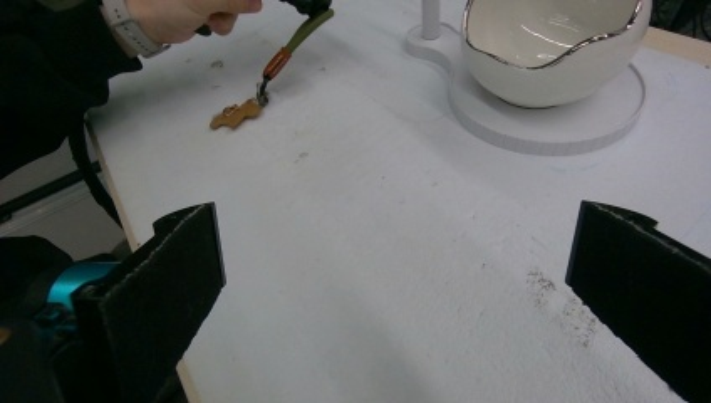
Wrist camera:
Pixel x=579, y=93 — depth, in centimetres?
Maybe 27.7cm.

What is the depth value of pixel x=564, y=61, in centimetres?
I'd estimate 25.2cm.

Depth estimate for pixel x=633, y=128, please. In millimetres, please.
I'd say 303mm.

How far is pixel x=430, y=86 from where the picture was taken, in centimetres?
Approximately 38.3cm.

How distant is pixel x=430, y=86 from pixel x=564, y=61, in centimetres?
Straight line: 14.9cm.

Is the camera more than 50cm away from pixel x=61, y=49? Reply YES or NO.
NO

